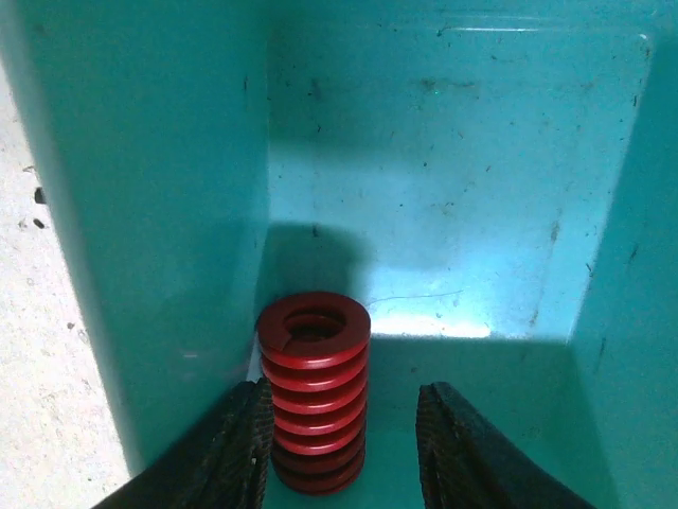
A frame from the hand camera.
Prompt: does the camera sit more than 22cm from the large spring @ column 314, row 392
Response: Nope.

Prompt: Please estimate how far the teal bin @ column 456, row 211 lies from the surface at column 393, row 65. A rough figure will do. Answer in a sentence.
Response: My estimate is 4cm.

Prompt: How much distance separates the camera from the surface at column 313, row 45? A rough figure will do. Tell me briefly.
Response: Estimated at 10cm.

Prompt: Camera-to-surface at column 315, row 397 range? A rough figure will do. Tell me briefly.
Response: Estimated at 11cm.

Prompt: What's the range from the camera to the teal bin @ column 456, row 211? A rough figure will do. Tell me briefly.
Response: Somewhere near 11cm.

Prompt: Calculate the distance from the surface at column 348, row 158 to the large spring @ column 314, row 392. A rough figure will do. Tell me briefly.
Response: Looks like 6cm.

